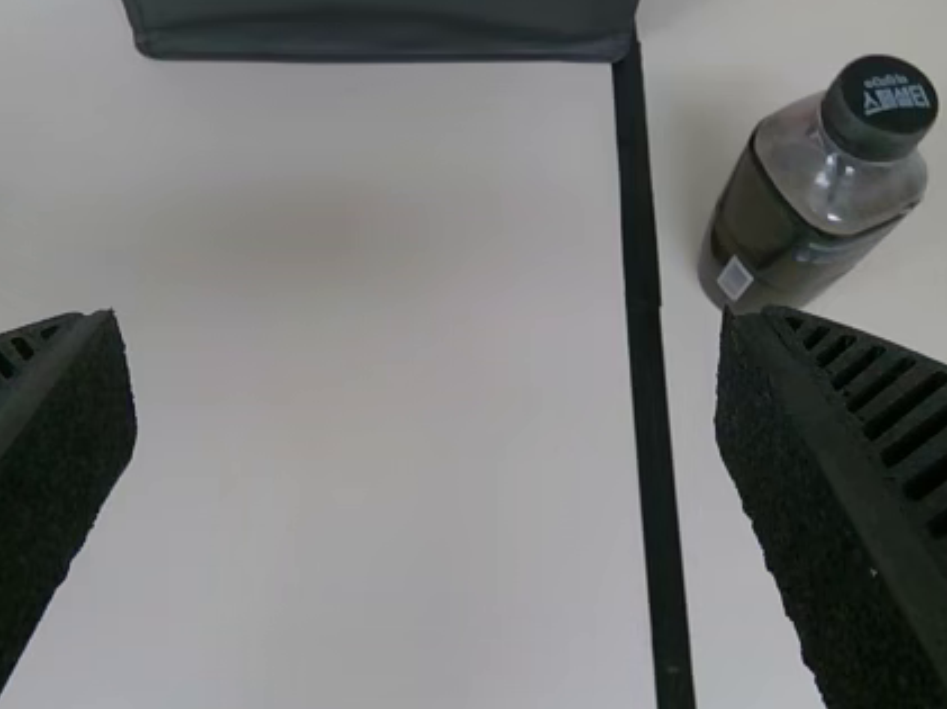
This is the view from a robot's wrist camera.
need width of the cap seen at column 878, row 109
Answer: approx. 3.8 cm
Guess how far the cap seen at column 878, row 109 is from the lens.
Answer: approx. 33.0 cm
